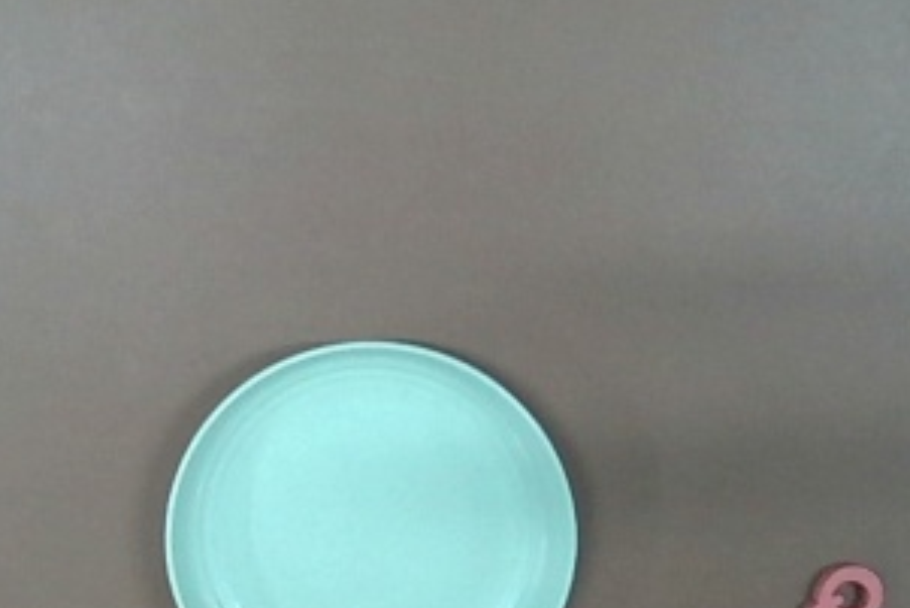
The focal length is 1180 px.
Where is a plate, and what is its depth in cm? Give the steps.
Location: (367, 527)
Edge pixels: (167, 539), (575, 539)
Span in the image = 575 − 167 = 408 px
Physical span ≈ 19.8 cm
Distance = focal length × physical span ÷ span in the image = 1180 × 19.8 ÷ 408 = 57.3 cm
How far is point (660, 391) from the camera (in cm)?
58.2
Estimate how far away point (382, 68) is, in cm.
55.6
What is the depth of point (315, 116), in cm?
56.0
